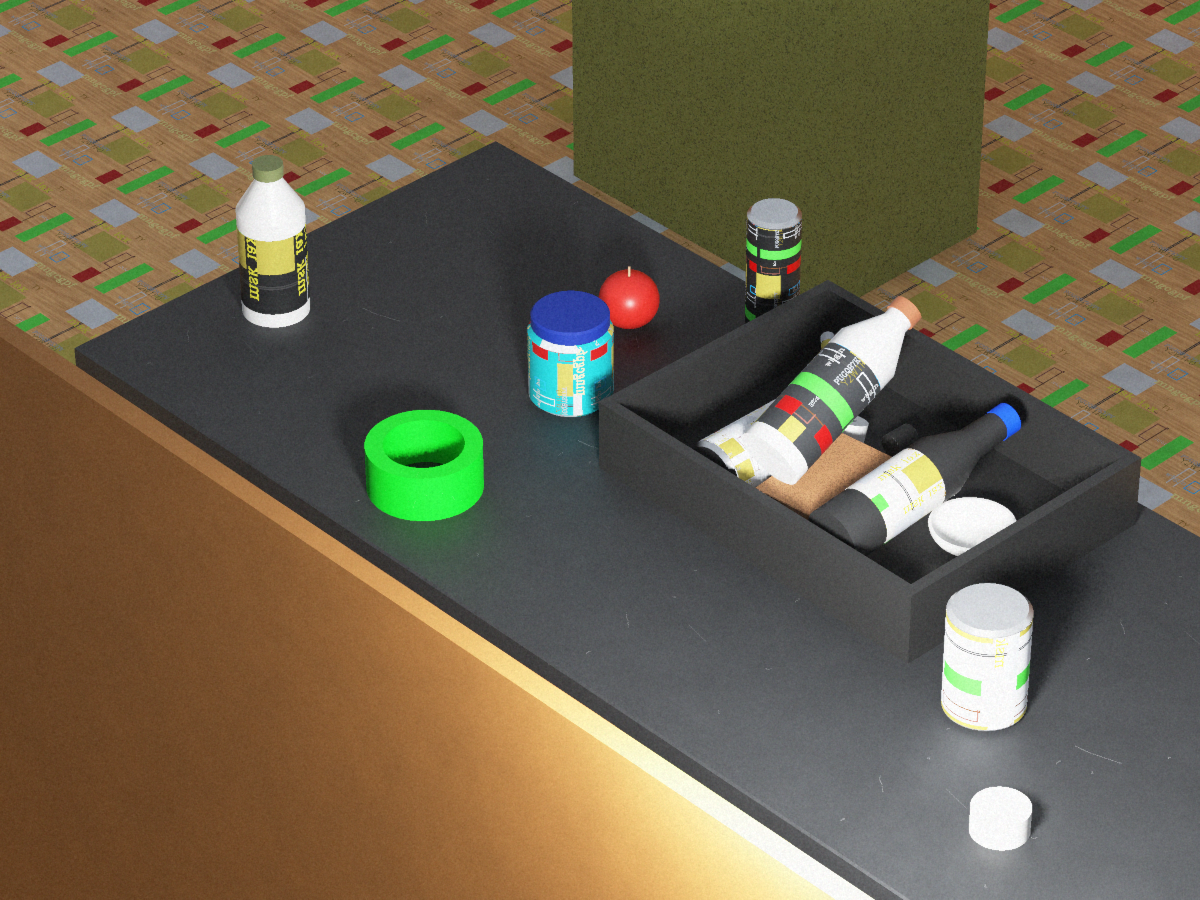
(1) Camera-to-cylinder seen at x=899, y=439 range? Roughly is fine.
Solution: About 3.9 metres
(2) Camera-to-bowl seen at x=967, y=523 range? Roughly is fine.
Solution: About 3.8 metres
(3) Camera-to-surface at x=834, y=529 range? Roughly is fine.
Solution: About 3.7 metres
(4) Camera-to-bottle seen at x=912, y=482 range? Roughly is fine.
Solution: About 3.7 metres
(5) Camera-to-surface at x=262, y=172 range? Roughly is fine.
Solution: About 4.0 metres
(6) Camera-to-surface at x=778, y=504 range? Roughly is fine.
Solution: About 3.7 metres
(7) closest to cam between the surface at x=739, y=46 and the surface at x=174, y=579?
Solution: The surface at x=174, y=579
